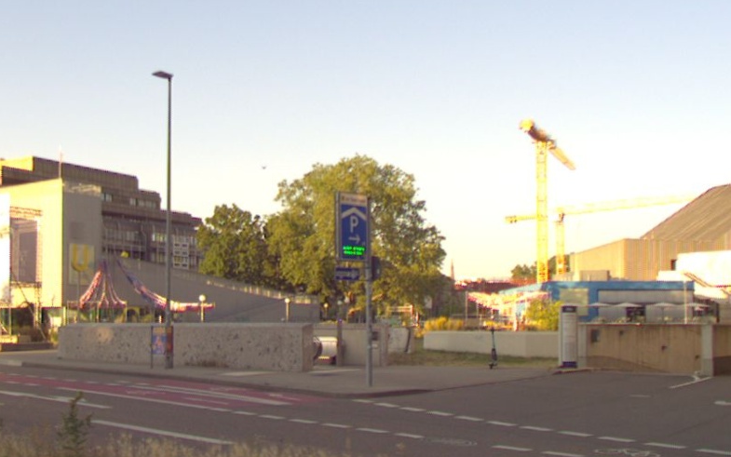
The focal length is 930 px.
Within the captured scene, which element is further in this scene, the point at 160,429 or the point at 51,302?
the point at 51,302

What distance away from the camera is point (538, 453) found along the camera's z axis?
38.3 feet

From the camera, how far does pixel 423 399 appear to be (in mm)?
18906

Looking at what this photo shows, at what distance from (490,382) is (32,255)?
44.2m

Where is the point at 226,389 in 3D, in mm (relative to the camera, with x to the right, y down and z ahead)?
(-3155, 3527, 20705)

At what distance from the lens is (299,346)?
2844 centimetres

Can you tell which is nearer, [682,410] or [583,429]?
[583,429]

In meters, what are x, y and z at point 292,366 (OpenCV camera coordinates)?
(-2.25, 4.10, 28.48)

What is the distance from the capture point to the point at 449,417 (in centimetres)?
1594

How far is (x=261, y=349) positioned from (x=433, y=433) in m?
16.2

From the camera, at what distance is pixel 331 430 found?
1324 cm

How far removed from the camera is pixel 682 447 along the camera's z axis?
1307 centimetres

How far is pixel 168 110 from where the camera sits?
27.6m

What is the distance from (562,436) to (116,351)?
2205 centimetres

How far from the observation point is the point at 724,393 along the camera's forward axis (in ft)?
72.4

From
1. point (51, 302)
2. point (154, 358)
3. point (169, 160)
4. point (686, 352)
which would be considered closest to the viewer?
point (169, 160)

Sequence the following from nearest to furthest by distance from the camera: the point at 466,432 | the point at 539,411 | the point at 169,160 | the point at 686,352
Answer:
1. the point at 466,432
2. the point at 539,411
3. the point at 169,160
4. the point at 686,352

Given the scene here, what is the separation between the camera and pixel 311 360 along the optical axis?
93.9ft

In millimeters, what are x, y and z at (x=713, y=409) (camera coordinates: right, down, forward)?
(6273, 3269, 18270)

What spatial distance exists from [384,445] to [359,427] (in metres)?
2.38

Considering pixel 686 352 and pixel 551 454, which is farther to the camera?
pixel 686 352

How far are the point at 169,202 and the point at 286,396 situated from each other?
10.3 metres

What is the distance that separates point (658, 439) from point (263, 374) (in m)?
12.5
